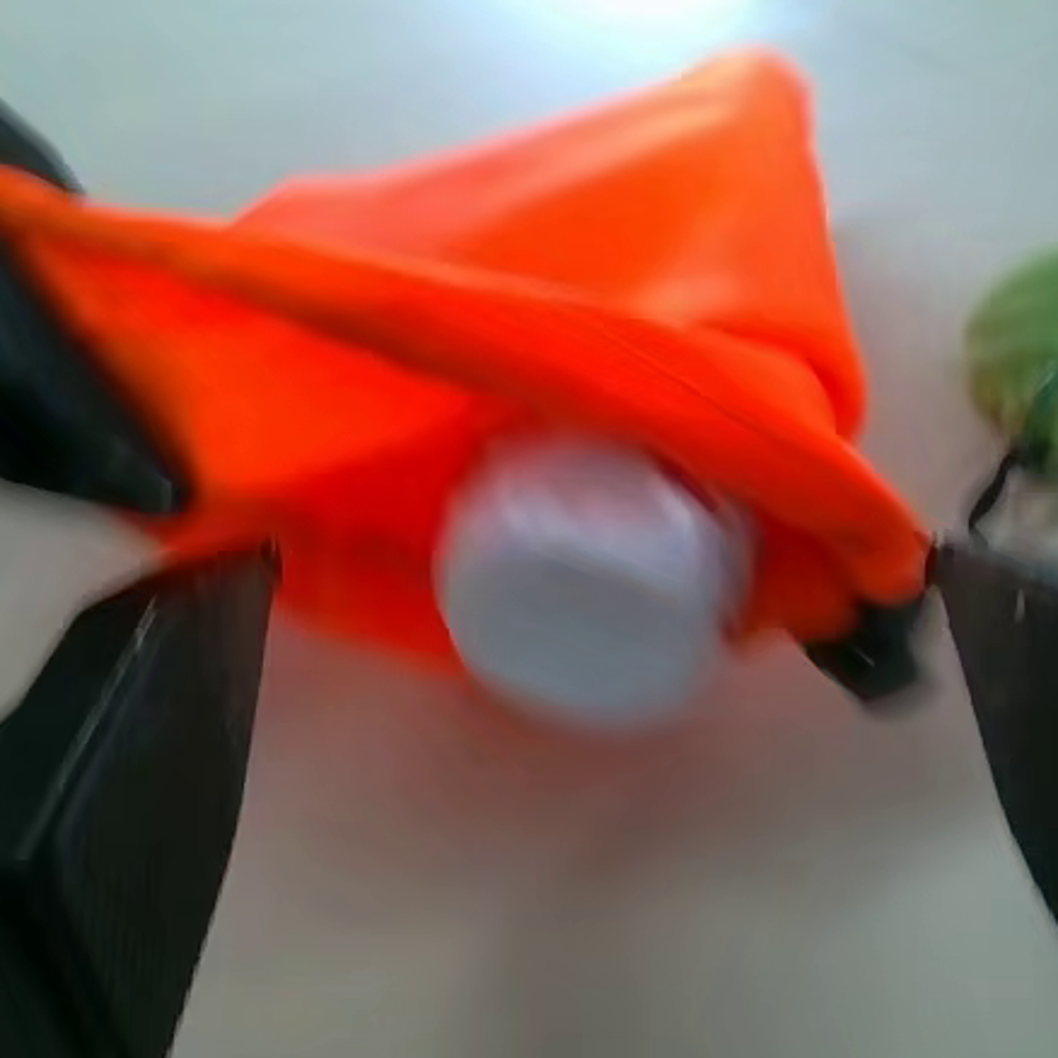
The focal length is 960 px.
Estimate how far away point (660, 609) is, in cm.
9.5
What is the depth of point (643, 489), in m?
0.09
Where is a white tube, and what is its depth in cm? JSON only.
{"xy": [590, 578], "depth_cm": 9.3}
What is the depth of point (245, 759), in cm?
9.1
